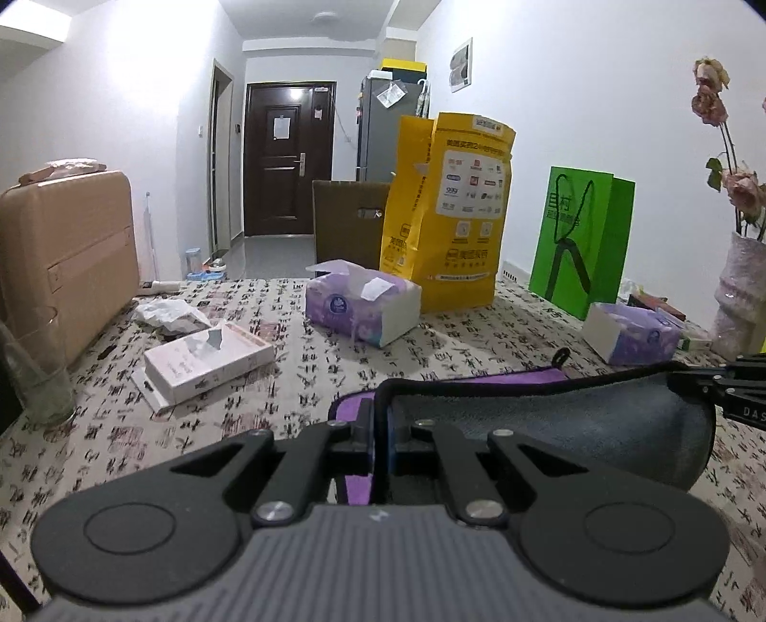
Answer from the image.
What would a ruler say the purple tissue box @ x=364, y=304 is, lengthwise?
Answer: About 16.5 centimetres
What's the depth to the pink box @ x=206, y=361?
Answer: About 34.8 centimetres
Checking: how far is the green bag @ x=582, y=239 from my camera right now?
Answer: About 56.8 centimetres
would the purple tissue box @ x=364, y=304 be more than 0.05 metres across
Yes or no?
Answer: Yes
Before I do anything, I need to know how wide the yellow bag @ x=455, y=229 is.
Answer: About 19.3 centimetres
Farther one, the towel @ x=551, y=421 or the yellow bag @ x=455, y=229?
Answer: The yellow bag
